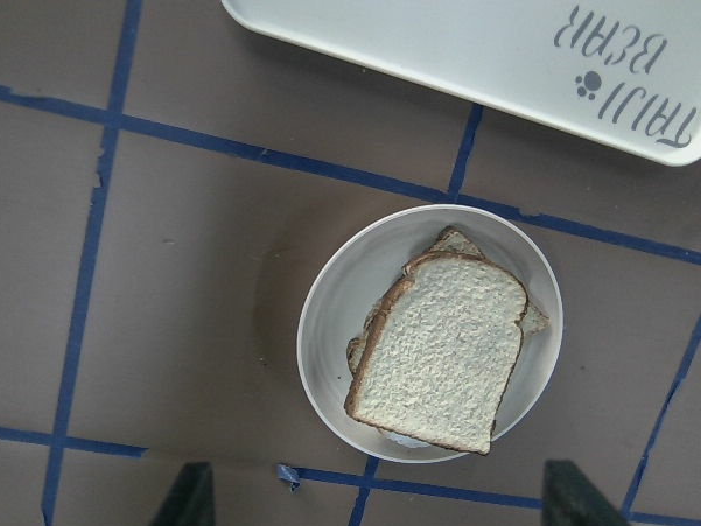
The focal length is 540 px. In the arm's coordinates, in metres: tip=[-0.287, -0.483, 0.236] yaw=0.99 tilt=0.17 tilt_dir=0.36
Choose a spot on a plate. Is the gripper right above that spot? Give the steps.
Plate: at (363, 268)
Going straight down, the gripper lands at: (307, 300)
Error right in the picture ≈ 0.044 m
Error up in the picture ≈ 0.015 m
Picture right, in the arm's axes = (cos(yaw), sin(yaw)) = (cos(0.99), sin(0.99)) = (0.549, 0.836)
Picture up, in the arm's axes = (-sin(yaw), cos(yaw)) = (-0.836, 0.549)
Move = error right × picture right + error up × picture up = 0.044 × (0.549, 0.836) + 0.015 × (-0.836, 0.549) = (0.012, 0.045) m
Target = tip + move = (-0.287, -0.483) + (0.012, 0.045) = (-0.275, -0.438) m
Length of the move = √(0.012² + 0.045²) = 0.047 m
Lined up (within 0.02 m)? 0.047 ≥ 0.02, so no
